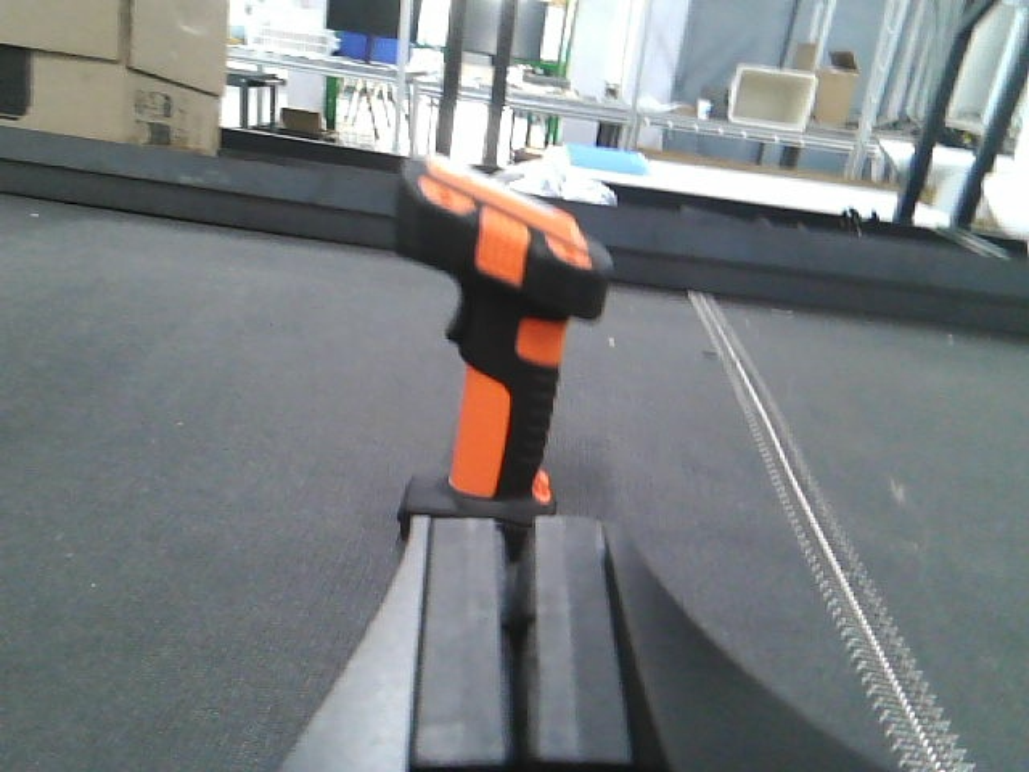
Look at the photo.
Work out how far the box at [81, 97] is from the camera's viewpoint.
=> 931 millimeters
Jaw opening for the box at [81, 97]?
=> 83 millimeters
